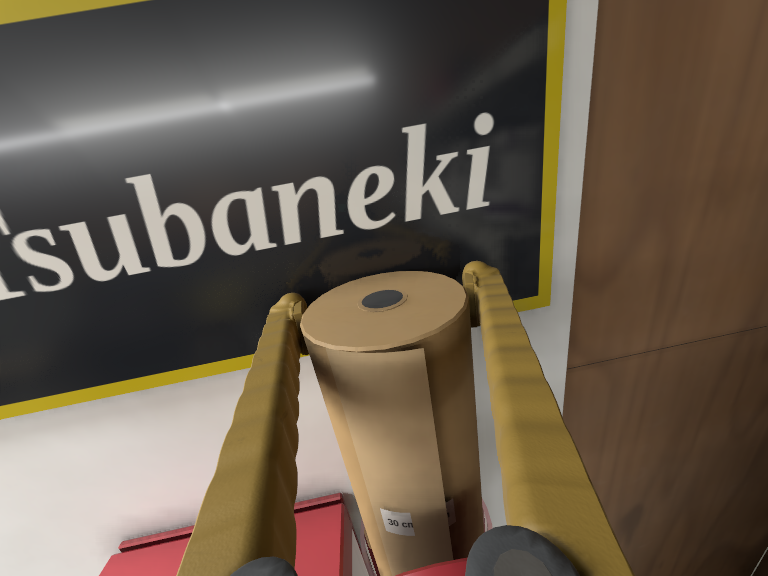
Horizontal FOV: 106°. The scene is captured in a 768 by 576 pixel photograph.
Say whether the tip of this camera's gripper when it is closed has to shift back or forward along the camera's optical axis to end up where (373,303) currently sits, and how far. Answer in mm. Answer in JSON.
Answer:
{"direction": "back", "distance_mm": 48}

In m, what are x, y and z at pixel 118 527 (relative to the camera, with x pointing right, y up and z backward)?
(-0.309, -0.279, -0.335)

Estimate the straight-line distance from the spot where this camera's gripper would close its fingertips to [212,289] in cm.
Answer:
14.3

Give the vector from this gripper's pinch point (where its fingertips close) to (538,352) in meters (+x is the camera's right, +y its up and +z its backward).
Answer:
(0.163, -0.058, -0.072)

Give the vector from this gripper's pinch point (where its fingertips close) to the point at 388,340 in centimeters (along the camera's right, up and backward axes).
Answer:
(0.1, -1.6, 8.9)

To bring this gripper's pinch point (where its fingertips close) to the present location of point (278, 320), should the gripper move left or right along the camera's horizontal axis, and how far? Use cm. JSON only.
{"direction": "left", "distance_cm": 7.3}

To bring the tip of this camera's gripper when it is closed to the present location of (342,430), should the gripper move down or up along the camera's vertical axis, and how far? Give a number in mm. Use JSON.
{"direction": "down", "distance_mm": 79}

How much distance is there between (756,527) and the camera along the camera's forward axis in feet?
1.719

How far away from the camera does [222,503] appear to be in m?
0.071

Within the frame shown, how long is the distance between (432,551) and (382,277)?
0.196 m

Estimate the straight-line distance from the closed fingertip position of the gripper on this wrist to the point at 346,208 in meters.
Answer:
0.080

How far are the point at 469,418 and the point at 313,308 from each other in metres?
0.127

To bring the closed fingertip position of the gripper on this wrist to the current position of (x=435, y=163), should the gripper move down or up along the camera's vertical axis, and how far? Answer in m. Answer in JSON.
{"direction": "up", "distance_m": 0.106}

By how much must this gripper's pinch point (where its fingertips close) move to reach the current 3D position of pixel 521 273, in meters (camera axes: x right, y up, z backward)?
(0.124, 0.024, -0.028)

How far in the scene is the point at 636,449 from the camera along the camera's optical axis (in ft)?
1.329

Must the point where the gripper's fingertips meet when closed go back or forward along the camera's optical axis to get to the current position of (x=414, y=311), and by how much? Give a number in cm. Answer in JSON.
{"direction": "back", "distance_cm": 6.5}

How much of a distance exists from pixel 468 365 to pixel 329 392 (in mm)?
85

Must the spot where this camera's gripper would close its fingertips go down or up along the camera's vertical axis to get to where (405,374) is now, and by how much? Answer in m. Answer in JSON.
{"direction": "down", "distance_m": 0.032}

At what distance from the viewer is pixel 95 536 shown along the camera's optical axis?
0.337 meters

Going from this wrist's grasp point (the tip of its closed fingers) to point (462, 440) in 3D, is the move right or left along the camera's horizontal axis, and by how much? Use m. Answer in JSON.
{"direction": "right", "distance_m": 0.049}
